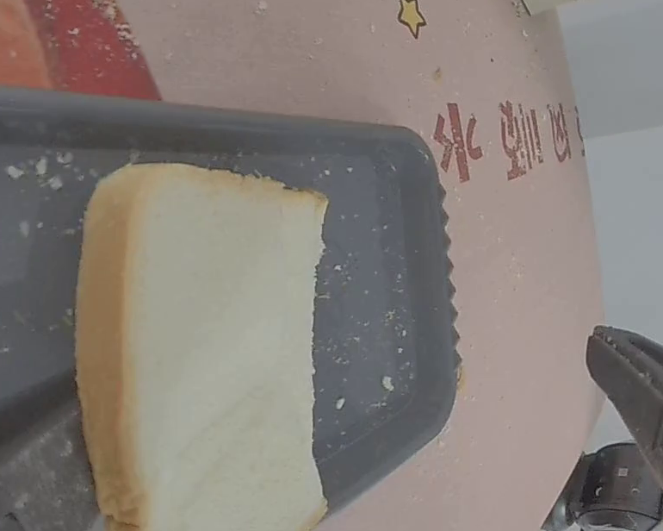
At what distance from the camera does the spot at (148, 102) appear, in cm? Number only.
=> 8.8
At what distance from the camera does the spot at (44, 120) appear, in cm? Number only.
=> 7.5
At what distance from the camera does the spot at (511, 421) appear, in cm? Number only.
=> 23.9
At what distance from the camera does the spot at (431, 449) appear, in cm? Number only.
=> 18.4
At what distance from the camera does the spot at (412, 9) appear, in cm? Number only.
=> 17.1
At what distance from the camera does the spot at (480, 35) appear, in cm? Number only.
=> 21.7
